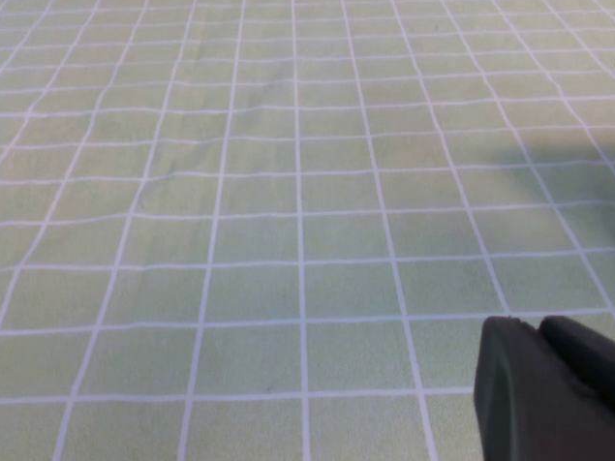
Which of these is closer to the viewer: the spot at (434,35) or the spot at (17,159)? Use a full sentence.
Depth-wise, of the spot at (434,35) and the spot at (17,159), the nearer is the spot at (17,159).
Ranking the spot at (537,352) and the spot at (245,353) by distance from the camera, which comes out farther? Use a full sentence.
Between the spot at (245,353) and the spot at (537,352), the one that lies farther from the camera is the spot at (245,353).
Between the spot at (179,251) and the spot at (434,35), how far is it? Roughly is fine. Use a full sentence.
Between the spot at (434,35) and the spot at (179,251), the distance is 34 cm.
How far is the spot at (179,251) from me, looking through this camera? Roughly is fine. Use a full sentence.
The z-distance from the camera to the spot at (179,251) is 32 cm.
